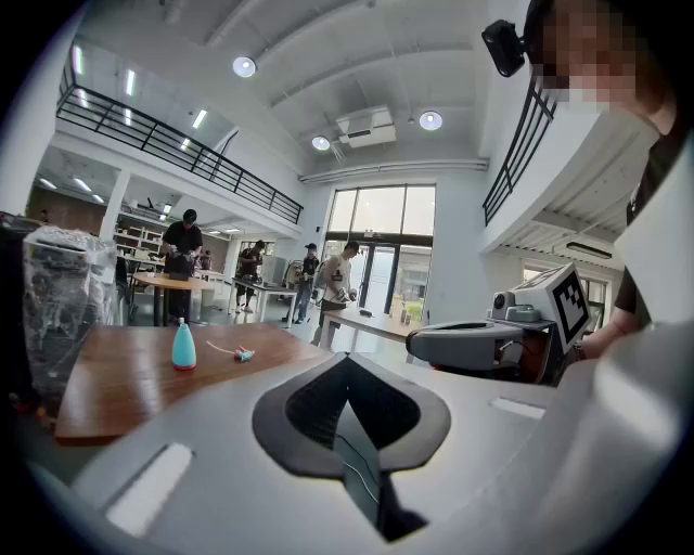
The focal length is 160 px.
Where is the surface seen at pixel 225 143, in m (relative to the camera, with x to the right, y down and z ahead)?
(-3.653, -3.897, 3.464)

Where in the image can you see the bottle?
[183,345]

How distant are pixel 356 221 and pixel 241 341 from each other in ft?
16.776

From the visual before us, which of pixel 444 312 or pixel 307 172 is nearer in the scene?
pixel 444 312

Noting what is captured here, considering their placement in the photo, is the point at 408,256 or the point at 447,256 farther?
the point at 408,256

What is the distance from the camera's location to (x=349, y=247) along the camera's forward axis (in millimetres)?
2096

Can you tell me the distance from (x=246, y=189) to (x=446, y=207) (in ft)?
18.525

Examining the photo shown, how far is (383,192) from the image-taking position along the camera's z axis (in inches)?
196.51

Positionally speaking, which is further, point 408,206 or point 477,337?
point 408,206

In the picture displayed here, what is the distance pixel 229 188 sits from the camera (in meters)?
3.604

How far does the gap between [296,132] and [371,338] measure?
21.648 ft

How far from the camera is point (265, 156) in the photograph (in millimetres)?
4313

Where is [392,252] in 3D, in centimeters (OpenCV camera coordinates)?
(133.1, -60.3, 465.3)

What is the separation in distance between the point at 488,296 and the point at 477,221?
1905 mm

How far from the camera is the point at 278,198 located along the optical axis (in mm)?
4974

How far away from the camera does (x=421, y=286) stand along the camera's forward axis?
4.261 metres

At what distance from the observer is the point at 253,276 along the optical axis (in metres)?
3.204

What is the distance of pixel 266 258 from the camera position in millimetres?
5722
